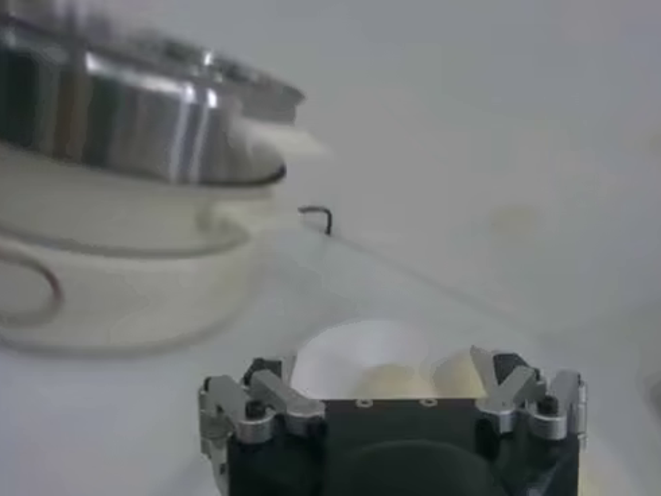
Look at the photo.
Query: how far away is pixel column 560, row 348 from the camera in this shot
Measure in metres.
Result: approx. 0.614 metres
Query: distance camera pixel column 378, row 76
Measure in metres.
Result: approx. 0.666 metres
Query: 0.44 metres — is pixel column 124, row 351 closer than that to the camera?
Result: yes
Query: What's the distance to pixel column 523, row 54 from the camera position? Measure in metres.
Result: approx. 0.568 metres
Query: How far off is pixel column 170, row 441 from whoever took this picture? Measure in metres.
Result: approx. 0.289 metres
